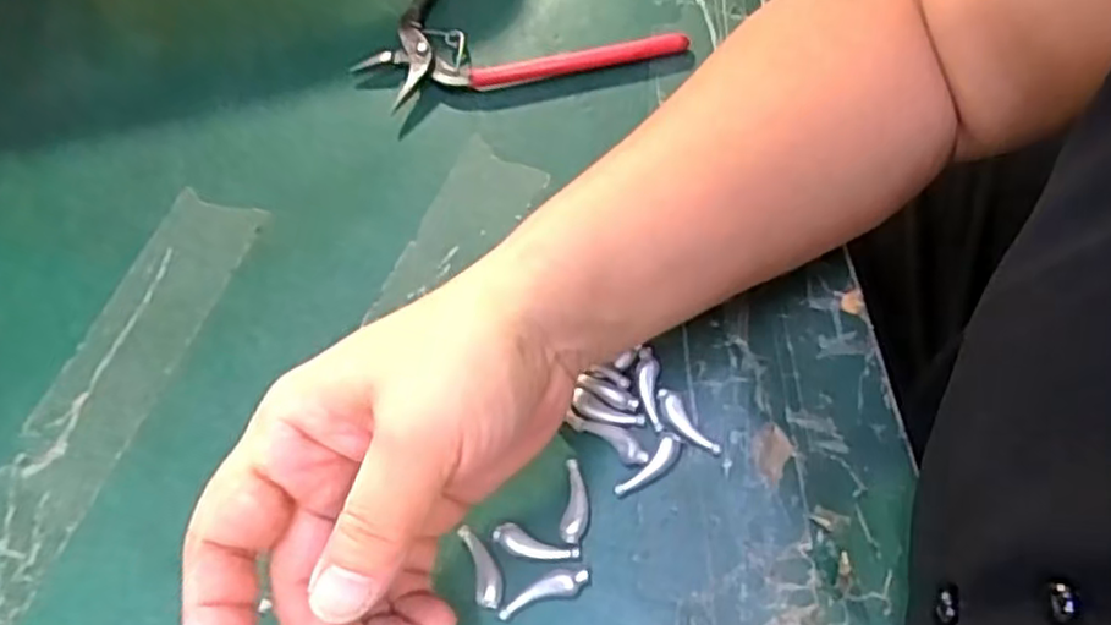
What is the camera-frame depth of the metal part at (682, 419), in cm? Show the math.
Edges: (660, 389), (715, 455)
Physical size parallel to the image plane ≈ 3.1 cm
Apparent size = sqrt((715 - 660)^2 + (455 - 389)^2) = 86 px
Focal length ≈ 840 px
Distance from the camera = focal length * physical size / apparent size = 840 * 3.1 / 86 = 30.3 cm
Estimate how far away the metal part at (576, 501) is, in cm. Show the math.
Edges: (576, 459), (568, 544)
Physical size parallel to the image plane ≈ 3.0 cm
Apparent size = sqrt((576 - 568)^2 + (544 - 459)^2) = 85 px
Distance from the camera = focal length * physical size / apparent size = 840 * 3.0 / 85 = 29.6 cm
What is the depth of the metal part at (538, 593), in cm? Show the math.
Edges: (498, 612), (590, 579)
Physical size parallel to the image plane ≈ 3.2 cm
Apparent size = sqrt((590 - 498)^2 + (612 - 579)^2) = 98 px
Distance from the camera = focal length * physical size / apparent size = 840 * 3.2 / 98 = 27.4 cm
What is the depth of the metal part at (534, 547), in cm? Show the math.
Edges: (494, 528), (577, 559)
Physical size parallel to the image plane ≈ 3.0 cm
Apparent size = sqrt((577 - 494)^2 + (559 - 528)^2) = 89 px
Distance from the camera = focal length * physical size / apparent size = 840 * 3.0 / 89 = 28.3 cm
